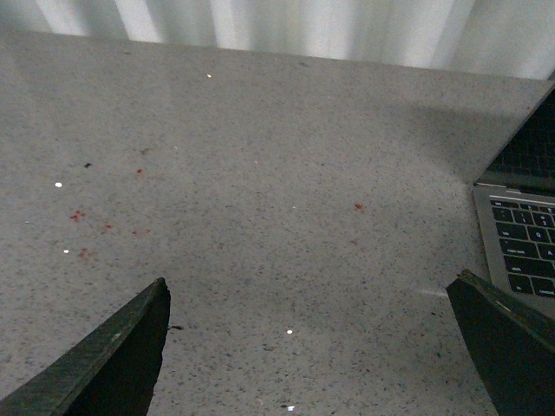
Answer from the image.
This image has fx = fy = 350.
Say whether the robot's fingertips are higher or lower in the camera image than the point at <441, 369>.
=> Higher.
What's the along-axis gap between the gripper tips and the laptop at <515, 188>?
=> 0.254 m.
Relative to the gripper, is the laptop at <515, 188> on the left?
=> No.
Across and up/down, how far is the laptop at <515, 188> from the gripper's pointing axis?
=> 0.247 m to the right, 0.092 m down.
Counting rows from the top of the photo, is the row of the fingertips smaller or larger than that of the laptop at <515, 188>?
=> Larger.
